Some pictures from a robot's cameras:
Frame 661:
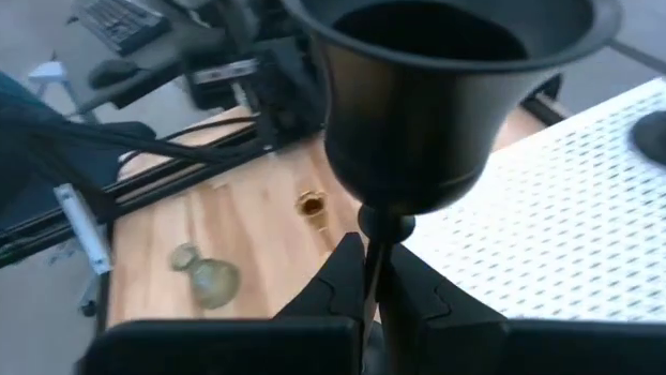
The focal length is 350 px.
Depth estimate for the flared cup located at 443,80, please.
The depth is 5.1 centimeters.
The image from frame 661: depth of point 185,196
It's 63.0 centimeters away.
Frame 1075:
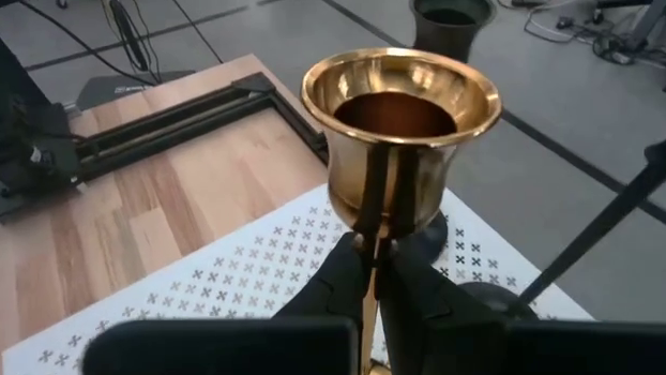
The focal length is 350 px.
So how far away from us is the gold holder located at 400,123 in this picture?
The camera is 9.8 centimeters from the gold holder located at 400,123.
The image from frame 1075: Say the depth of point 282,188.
Estimated at 48.2 centimeters.
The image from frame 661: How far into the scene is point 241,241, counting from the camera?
53.9 centimeters from the camera.
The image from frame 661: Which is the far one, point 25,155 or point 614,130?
That's point 25,155.
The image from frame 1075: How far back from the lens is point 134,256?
Close to 42.3 centimeters.
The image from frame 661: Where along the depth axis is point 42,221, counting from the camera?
Approximately 65.0 centimeters.
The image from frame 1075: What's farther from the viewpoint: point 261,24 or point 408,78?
Looks like point 261,24.
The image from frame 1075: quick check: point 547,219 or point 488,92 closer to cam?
Point 488,92 is nearer.
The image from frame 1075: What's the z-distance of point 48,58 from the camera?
215.0 centimeters or so.
